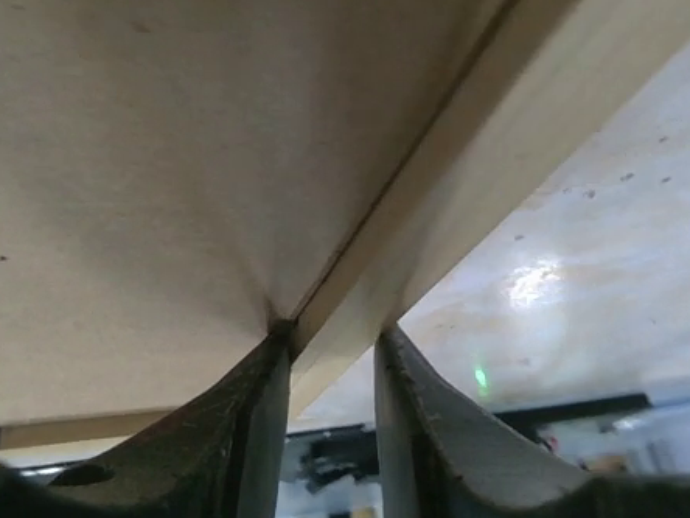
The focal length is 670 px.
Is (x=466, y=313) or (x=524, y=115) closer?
(x=524, y=115)

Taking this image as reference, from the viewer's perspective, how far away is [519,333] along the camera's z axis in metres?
0.205

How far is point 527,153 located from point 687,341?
228 mm

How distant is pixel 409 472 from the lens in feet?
0.272

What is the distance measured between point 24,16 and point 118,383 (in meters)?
0.119

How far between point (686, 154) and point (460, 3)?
0.218 feet

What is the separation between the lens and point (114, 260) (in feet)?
0.349

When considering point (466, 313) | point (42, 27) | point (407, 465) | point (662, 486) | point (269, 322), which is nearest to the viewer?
point (662, 486)

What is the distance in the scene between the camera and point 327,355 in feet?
0.503

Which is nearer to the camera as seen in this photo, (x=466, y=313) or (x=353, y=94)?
(x=353, y=94)

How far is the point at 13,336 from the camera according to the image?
4.98 inches

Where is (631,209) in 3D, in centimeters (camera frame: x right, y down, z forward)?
(5.6, -1.0, 13.2)

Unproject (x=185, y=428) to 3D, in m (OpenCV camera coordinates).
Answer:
(-0.020, 0.022, 0.086)

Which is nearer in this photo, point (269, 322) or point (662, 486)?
point (662, 486)

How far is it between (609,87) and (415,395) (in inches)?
1.92

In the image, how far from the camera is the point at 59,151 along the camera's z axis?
0.260ft

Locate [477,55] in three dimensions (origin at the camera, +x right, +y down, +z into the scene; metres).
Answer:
(0.015, -0.023, 0.075)

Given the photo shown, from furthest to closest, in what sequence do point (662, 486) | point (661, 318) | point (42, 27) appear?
point (661, 318)
point (42, 27)
point (662, 486)

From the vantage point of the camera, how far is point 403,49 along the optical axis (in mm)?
72

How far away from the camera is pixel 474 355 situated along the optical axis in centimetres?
22.1

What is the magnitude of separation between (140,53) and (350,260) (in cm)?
5.9

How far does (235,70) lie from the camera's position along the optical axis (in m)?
0.071

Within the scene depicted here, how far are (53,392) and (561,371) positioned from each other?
19.6 cm
